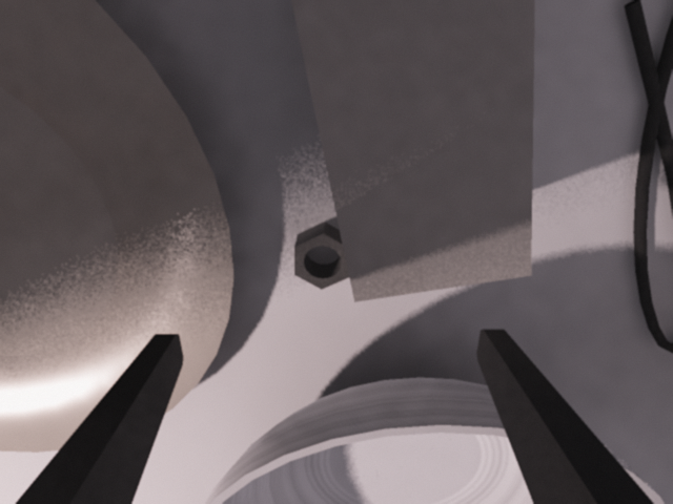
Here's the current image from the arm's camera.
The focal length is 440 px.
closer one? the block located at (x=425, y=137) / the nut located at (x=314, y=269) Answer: block
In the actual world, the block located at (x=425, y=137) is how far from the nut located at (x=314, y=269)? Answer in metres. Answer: 0.075
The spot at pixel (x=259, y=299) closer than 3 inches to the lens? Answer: Nope
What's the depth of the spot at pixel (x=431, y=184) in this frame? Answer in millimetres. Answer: 102
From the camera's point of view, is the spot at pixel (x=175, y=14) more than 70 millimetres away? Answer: Yep
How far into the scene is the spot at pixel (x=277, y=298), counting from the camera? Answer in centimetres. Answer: 17.2
